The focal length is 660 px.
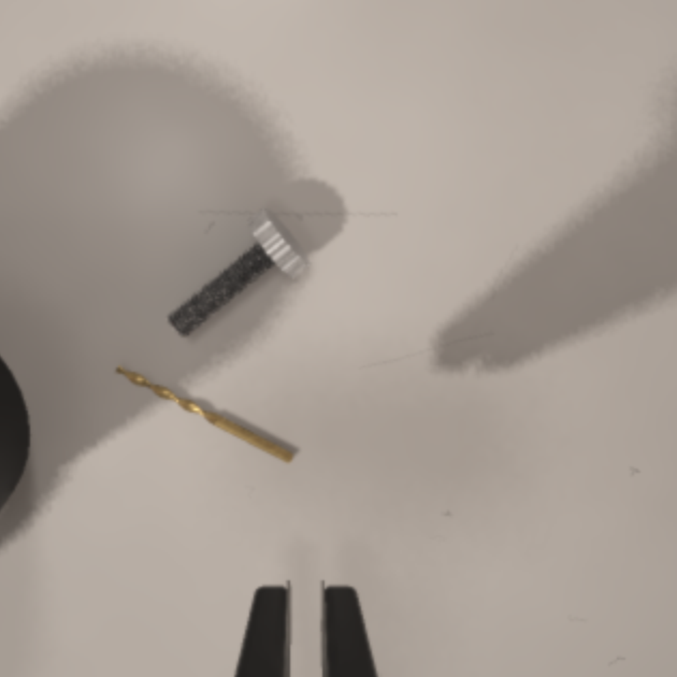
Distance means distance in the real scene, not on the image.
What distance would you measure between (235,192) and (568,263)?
0.310 feet

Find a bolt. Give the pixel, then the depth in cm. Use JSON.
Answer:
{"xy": [241, 271], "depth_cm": 16.9}

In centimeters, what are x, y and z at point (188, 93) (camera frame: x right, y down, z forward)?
(-3.9, -6.3, 16.5)

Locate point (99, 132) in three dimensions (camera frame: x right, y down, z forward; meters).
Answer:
(-0.062, -0.054, 0.166)

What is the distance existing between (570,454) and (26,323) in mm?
165

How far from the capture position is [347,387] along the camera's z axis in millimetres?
197

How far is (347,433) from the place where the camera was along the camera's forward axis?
0.662 feet

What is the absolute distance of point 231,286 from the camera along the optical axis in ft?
0.559

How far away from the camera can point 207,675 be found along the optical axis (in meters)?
0.230

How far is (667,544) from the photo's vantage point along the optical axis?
224 mm

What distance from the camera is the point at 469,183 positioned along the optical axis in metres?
0.178

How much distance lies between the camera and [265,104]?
0.167 meters

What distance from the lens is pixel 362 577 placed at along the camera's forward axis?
0.723ft
